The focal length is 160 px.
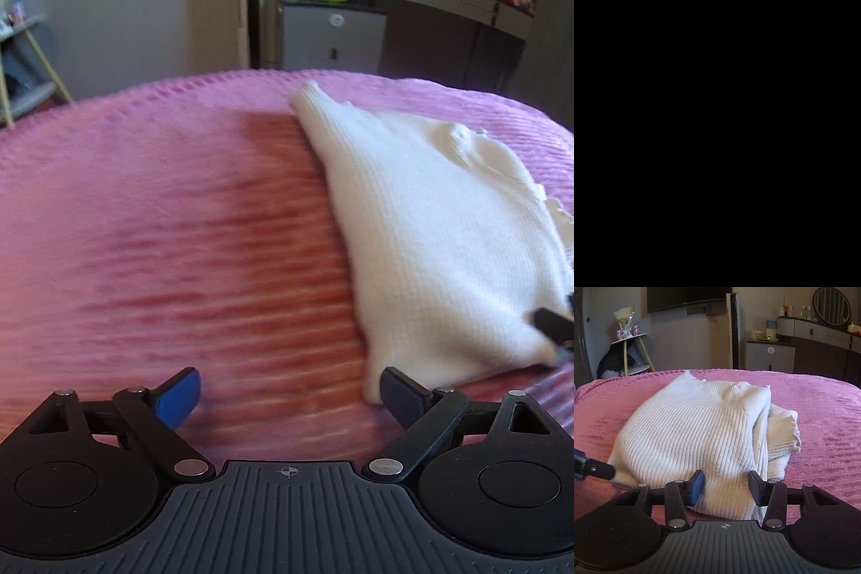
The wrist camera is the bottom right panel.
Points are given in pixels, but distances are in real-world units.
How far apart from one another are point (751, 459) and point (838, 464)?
0.452 feet

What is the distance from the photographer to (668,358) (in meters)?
1.767

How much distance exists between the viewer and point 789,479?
161 millimetres

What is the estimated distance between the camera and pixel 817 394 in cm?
33.4

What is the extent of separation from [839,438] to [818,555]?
24.6 centimetres

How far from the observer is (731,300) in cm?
106.3

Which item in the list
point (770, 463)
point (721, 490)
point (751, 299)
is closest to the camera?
point (721, 490)

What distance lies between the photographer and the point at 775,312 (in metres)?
1.174

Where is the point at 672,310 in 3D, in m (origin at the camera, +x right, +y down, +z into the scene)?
(-0.514, -1.333, 1.412)

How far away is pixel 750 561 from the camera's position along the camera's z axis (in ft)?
0.124

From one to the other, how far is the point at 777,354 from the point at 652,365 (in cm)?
141.4

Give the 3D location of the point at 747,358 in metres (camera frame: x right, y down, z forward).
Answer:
(0.232, -0.582, 1.208)

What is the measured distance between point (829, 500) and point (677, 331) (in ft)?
6.414

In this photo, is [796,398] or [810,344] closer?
[796,398]

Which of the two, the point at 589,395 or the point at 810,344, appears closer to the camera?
the point at 589,395

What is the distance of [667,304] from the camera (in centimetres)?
131.7

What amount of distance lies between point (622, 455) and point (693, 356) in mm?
1787

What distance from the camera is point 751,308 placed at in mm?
1208

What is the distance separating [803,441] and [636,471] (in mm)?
218

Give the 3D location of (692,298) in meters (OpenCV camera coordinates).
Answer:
(-0.276, -1.340, 1.252)

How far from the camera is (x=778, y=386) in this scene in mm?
371

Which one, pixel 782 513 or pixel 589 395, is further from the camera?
pixel 589 395

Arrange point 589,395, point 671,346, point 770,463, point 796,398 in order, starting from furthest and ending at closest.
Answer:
point 671,346 > point 589,395 > point 796,398 > point 770,463
